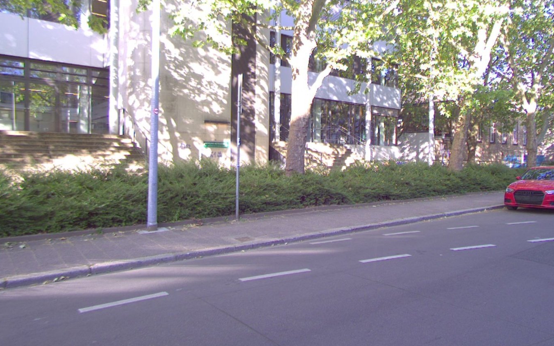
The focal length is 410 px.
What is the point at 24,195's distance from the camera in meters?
7.50

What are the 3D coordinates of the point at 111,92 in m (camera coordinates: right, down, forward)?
(-6.59, -3.08, 16.36)

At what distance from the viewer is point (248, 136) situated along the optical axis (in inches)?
757

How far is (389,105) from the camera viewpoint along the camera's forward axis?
33331mm

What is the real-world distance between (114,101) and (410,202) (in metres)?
11.9

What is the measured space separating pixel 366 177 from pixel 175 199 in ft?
21.4

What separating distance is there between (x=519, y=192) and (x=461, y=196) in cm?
287

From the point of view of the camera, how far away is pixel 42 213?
25.0 ft

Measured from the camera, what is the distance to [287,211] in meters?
10.4

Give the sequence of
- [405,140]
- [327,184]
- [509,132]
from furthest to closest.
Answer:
[509,132] > [405,140] > [327,184]

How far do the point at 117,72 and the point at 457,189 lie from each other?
560 inches

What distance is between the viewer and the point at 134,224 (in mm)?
8150

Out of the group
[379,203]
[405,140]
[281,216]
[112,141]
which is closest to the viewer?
[281,216]

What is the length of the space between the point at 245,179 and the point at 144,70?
28.1 ft

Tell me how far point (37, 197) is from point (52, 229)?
873 millimetres

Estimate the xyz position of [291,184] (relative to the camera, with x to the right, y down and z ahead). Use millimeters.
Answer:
(380, 283, 10896)

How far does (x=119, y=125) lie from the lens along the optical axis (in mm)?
17429

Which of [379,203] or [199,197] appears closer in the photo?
[199,197]

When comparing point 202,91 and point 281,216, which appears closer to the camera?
point 281,216

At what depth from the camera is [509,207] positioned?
43.2ft

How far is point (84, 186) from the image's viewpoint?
8862mm

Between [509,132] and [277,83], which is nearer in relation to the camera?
[277,83]

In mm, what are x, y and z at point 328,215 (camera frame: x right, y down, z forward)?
(1303, 1025, 10178)
